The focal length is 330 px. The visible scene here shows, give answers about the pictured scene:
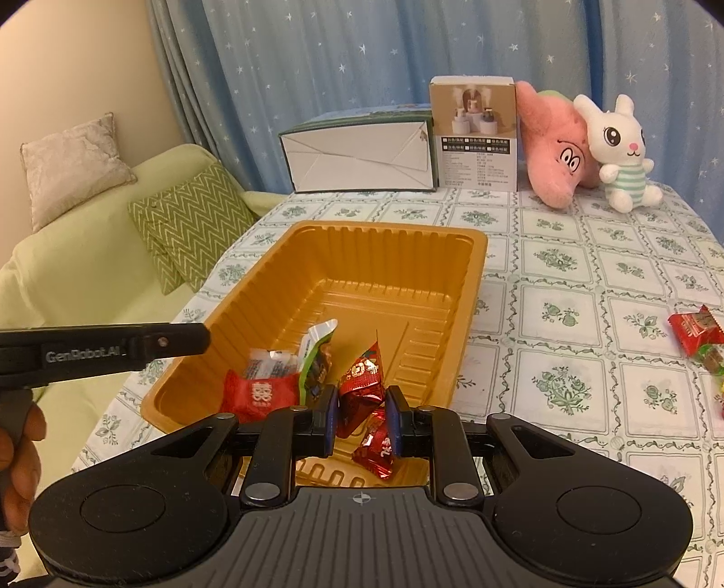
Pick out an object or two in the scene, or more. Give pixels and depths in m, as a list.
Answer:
- shiny red pyramid candy (362, 376): 0.142 m
- ribbed orange plastic tray (471, 272): 0.265 m
- red rectangular foil snack packet (260, 394): 0.233 m

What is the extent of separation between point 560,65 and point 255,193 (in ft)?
3.64

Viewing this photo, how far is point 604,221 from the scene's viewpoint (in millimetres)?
390

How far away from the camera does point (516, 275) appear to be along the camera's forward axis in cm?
34.3

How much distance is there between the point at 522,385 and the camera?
9.83 inches

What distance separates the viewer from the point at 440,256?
326 millimetres

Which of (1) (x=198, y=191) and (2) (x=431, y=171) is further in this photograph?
(1) (x=198, y=191)

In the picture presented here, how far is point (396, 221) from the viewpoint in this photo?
18.58 inches

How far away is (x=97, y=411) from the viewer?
77.7cm

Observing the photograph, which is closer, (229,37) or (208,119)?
(229,37)

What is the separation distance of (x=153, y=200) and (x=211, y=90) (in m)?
0.52

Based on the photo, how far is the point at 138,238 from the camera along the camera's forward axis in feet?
3.45

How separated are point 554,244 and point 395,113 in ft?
1.15

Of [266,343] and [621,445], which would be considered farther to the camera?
[266,343]

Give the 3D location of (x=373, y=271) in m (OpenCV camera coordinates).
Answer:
(0.014, -0.046, 0.367)

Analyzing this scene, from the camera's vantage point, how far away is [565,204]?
407mm

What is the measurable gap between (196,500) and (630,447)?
0.28 m

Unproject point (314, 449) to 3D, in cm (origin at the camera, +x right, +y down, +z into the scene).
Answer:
(-1.3, 3.8, 9.0)
